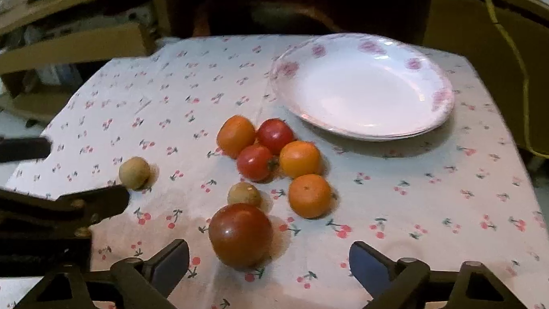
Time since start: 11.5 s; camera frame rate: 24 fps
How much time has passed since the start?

11.5 seconds have passed since the start.

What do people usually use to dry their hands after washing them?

A towel

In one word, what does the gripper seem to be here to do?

Picking

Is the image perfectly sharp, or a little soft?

A little soft

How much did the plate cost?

Can't tell from the photo

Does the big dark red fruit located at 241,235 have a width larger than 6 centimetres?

no

